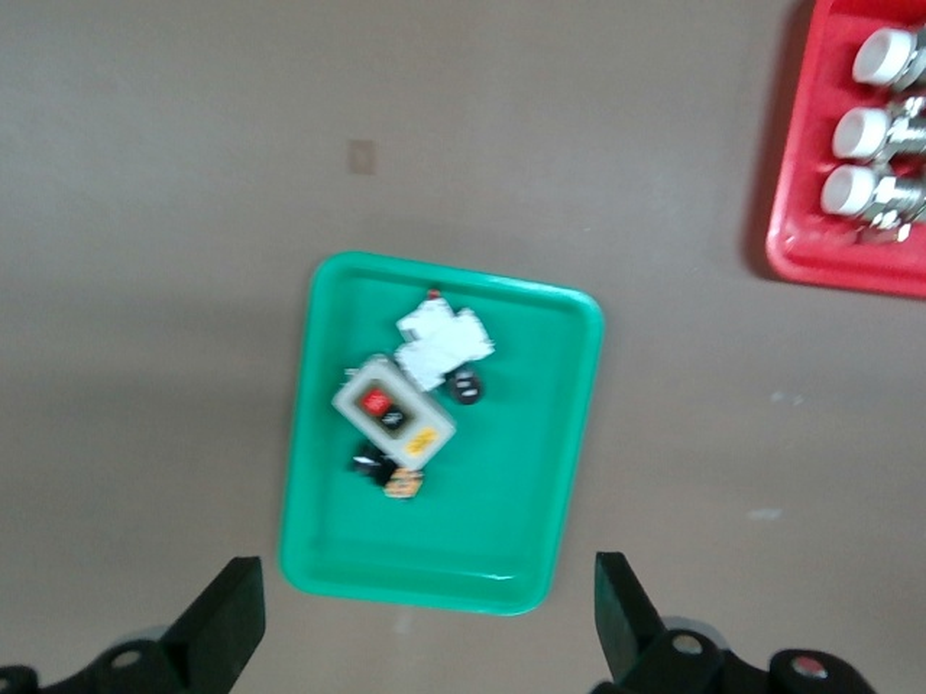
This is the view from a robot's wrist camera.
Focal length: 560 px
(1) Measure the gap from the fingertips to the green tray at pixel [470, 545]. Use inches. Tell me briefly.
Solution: The gap is 16.6 in.
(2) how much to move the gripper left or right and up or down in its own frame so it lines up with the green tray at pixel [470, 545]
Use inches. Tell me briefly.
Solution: Shift 0.5 in to the right and 6.6 in down.
